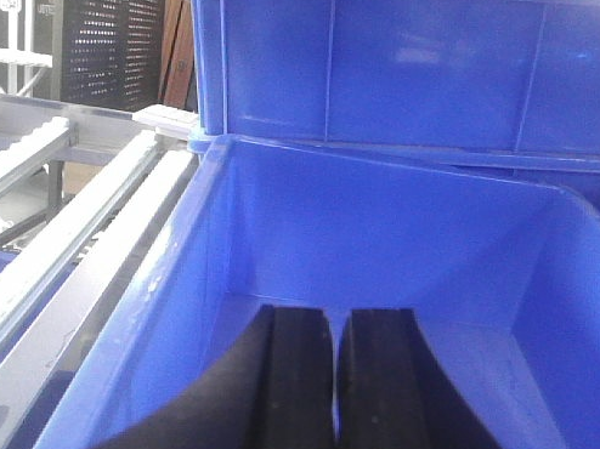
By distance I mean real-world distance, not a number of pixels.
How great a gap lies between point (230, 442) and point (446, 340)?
0.550m

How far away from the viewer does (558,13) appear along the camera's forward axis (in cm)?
51.9

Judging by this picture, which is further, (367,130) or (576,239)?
(367,130)

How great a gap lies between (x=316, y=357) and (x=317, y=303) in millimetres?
510

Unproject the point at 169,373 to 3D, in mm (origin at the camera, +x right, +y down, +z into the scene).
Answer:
(-79, 90, 371)

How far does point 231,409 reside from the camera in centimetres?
8.3

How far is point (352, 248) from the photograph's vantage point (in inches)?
23.18

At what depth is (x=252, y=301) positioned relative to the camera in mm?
602

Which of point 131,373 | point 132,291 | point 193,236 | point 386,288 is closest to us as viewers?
point 131,373

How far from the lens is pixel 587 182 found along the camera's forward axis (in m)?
0.584

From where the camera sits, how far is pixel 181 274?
0.371 meters

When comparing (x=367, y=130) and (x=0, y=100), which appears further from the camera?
(x=0, y=100)

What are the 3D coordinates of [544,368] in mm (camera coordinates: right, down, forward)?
(222, 130, 544)

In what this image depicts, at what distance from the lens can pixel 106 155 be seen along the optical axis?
39.95 inches

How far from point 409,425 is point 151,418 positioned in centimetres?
3.5

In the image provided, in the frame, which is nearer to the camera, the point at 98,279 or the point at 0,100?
the point at 98,279

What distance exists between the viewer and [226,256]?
0.568m

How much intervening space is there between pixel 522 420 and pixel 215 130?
1.252 feet

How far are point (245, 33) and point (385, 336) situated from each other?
1.578ft

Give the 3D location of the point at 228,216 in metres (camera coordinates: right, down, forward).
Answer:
(-0.066, -0.007, 0.560)

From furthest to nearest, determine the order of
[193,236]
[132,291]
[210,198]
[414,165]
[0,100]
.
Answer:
1. [0,100]
2. [414,165]
3. [210,198]
4. [193,236]
5. [132,291]

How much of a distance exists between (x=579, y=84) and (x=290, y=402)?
0.548 m

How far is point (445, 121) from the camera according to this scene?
1.865 feet
